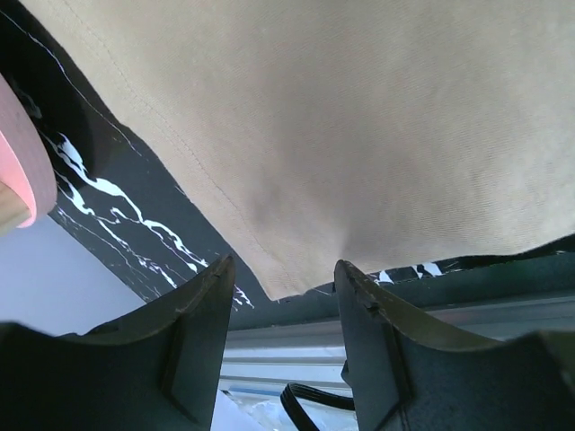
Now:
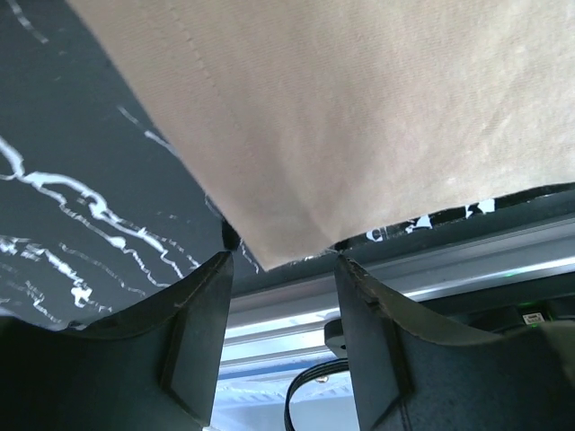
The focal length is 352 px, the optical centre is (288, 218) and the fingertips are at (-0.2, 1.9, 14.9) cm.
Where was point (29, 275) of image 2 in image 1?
[154, 282]
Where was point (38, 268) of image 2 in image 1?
[158, 279]
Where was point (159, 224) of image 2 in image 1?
[210, 258]
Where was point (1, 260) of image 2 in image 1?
[141, 271]
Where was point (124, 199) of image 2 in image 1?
[190, 240]
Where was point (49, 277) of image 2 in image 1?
[164, 285]
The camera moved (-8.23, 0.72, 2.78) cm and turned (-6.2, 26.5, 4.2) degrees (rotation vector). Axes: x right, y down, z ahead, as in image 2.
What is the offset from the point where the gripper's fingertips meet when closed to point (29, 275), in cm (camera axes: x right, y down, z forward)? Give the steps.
Match in image 1: (154, 282)
Lens distortion: small
Without the rotation = (154, 282) rotated by (6.2, -26.5, -4.2) degrees = (-81, 279)
Disparity in x = -81 - 29 = -110 px
Pixels from centre = -81 - 288 = -369 px
Depth = (focal length · move right - pixels from centre · move ahead) / disparity = (352 · (-8.23) - (-369) · 2.78) / (-110) = (-2896.96 - (-1025.82)) / (-110) = -1871.14 / (-110) = 17.0 cm
Right of the camera ≈ -12.7 cm
Down from the camera ≈ 2.8 cm
Offset = (right, down, depth) - fingertips = (-12.7, 2.8, 17.0) - (-0.2, 1.9, 14.9) = (-12.5, 0.9, 2.1) cm
Between the fingers? no
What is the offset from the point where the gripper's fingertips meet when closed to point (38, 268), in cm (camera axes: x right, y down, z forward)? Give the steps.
Match in image 1: (158, 279)
Lens distortion: small
Without the rotation = (158, 279) rotated by (6.2, -26.5, -4.2) degrees = (-75, 274)
Disparity in x = -75 - 38 = -113 px
Pixels from centre = -75 - 288 = -363 px
Depth = (focal length · move right - pixels from centre · move ahead) / disparity = (352 · (-8.23) - (-363) · 2.78) / (-113) = (-2896.96 - (-1009.14)) / (-113) = -1887.82 / (-113) = 16.7 cm
Right of the camera ≈ -12.1 cm
Down from the camera ≈ 2.4 cm
Offset = (right, down, depth) - fingertips = (-12.1, 2.4, 16.7) - (-0.2, 1.9, 14.9) = (-11.9, 0.5, 1.8) cm
Between the fingers? no
